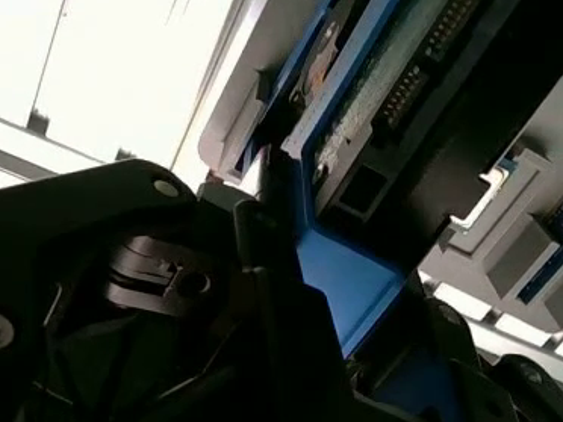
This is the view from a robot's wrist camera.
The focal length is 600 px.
(1) Distance of pixel [309, 40] from the lens (cm)?
Solution: 22.6
(2) Please tell me the depth of pixel [56, 129] as seen from the camera. Answer in cm.
Solution: 26.4
(3) From this vantage point, how far off is pixel [49, 152] (cm)?
Solution: 26.8
(4) Pixel [143, 17] and pixel [368, 135]: which is further from the camera?
Solution: pixel [143, 17]
(5) Tell me the distance from the camera to pixel [133, 40]. Answer in cm.
Solution: 24.8
